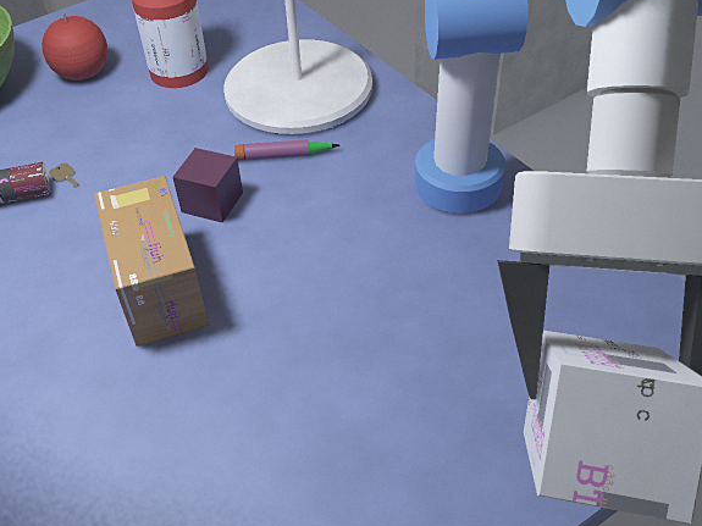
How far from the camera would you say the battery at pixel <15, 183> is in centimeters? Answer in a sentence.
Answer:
The z-distance from the camera to the battery at pixel <15, 183> is 79.1 cm.
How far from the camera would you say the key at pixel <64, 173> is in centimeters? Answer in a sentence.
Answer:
The z-distance from the camera to the key at pixel <64, 173> is 83.5 cm.
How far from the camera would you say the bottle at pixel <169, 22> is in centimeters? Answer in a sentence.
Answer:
The z-distance from the camera to the bottle at pixel <169, 22> is 88.0 cm.
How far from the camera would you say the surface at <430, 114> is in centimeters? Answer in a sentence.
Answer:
The z-distance from the camera to the surface at <430, 114> is 89.0 cm.
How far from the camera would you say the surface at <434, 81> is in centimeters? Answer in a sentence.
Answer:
The z-distance from the camera to the surface at <434, 81> is 233.4 cm.
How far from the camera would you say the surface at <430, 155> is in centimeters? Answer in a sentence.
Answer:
The z-distance from the camera to the surface at <430, 155> is 78.7 cm.
